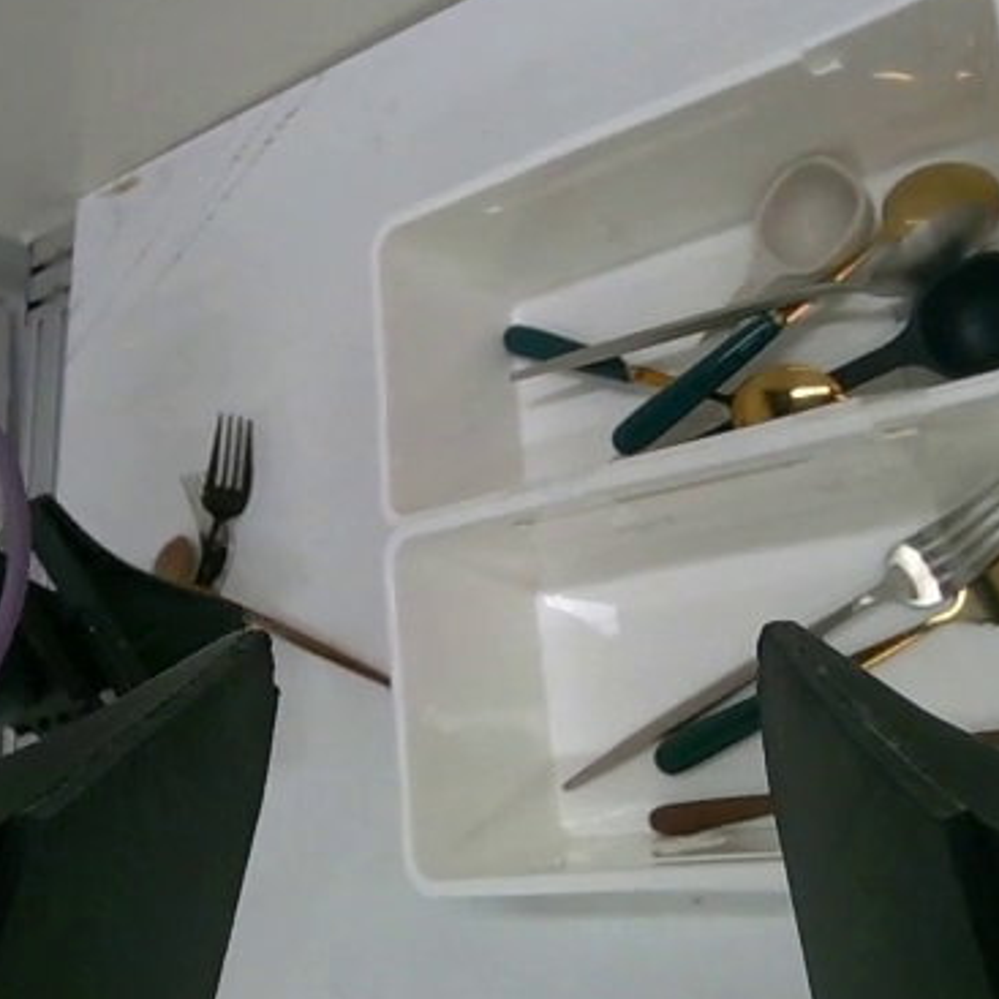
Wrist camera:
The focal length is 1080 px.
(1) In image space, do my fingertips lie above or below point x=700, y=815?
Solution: above
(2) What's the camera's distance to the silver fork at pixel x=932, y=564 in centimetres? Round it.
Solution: 40
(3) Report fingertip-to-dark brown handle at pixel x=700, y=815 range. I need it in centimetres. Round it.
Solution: 31
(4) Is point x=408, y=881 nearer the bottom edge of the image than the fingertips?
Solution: yes
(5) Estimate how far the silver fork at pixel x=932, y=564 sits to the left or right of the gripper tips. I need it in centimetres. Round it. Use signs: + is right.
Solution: 15
